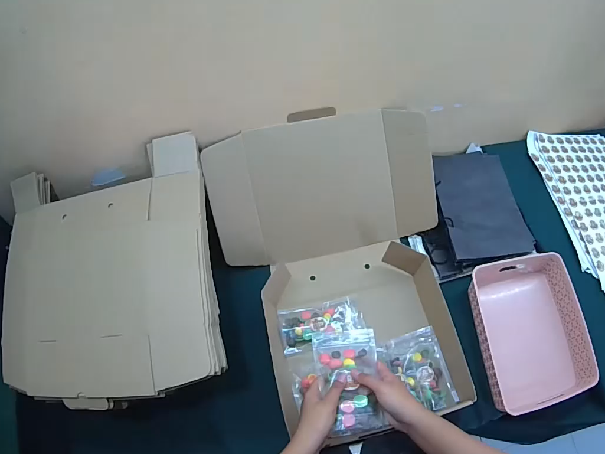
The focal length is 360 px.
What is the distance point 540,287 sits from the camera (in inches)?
27.06

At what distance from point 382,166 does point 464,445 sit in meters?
0.58

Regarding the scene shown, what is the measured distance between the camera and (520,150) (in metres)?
0.88

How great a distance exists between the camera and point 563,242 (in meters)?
0.71

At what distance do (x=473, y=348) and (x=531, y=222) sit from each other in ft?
1.15

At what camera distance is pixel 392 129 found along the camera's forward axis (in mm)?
743

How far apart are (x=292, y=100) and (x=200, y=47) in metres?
0.23

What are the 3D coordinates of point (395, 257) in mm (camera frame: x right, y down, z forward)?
(195, 67, 748)

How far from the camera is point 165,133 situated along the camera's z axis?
0.70 metres

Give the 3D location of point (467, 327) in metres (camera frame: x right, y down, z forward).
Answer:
(0.337, 0.219, 0.685)

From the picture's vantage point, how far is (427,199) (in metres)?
0.76

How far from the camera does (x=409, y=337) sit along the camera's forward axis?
0.66 meters

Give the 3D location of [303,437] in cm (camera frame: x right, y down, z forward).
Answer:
(-1.0, 29.0, 43.8)

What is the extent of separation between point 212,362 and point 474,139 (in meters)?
0.84

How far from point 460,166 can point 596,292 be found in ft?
1.53

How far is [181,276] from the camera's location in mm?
559

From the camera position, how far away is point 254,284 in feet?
2.61

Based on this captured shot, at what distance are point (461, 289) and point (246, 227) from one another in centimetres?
48.0
